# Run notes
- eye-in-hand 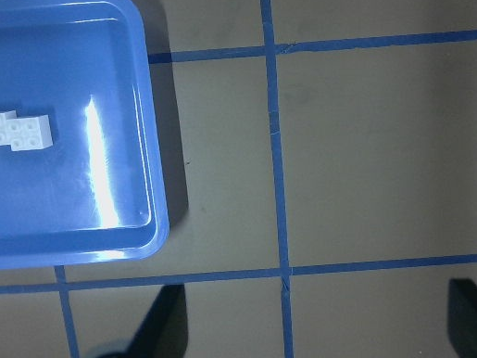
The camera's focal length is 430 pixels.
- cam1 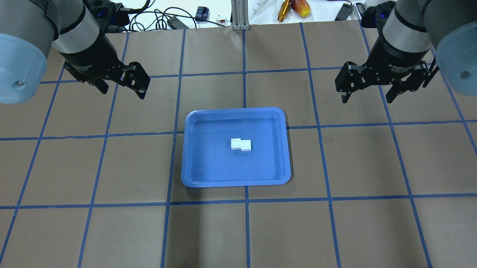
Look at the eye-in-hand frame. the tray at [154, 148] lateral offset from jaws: Left by 13.7 cm
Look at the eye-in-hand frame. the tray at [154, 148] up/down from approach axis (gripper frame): Up by 1.7 cm
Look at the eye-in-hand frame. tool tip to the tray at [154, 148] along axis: 26.0 cm
